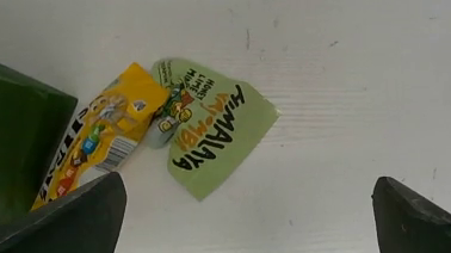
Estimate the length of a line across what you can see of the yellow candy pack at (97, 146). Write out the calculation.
True size ≈ 4.3 cm
Endpoints: (70, 123), (119, 166)
Apparent size = √((119 − 70)² + (166 − 123)²) = 65 px
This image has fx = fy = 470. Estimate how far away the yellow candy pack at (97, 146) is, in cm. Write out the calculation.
Depth = focal length × true size / apparent size = 470 × 4.3 / 65 = 31.1 cm
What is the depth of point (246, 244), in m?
0.344
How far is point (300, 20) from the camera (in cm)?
34.6
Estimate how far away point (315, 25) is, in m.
0.346
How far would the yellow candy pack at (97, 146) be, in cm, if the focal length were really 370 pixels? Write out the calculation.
Depth = focal length × true size / apparent size = 370 × 4.3 / 65 = 24.5 cm
